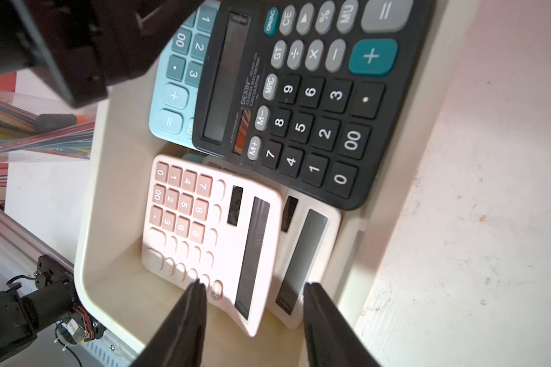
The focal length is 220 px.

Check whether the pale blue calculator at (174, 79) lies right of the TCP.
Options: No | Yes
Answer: No
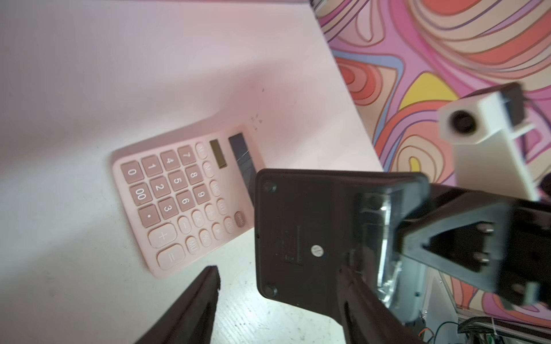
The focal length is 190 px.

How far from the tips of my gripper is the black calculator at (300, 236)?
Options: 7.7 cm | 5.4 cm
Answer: 7.7 cm
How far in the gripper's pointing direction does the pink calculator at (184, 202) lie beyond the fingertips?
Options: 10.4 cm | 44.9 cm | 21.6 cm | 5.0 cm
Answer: 10.4 cm
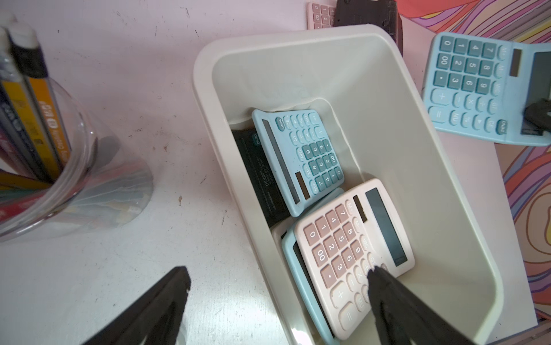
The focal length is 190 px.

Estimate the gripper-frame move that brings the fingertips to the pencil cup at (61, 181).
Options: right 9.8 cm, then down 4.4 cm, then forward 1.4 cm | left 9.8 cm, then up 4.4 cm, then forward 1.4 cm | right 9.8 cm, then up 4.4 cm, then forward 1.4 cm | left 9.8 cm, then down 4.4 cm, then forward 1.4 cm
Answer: left 9.8 cm, then up 4.4 cm, then forward 1.4 cm
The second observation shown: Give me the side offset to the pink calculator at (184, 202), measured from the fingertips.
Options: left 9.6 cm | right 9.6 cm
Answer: left 9.6 cm
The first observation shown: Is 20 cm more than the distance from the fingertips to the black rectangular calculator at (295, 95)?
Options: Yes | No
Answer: Yes
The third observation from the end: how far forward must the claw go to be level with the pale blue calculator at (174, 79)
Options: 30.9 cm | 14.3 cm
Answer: 14.3 cm
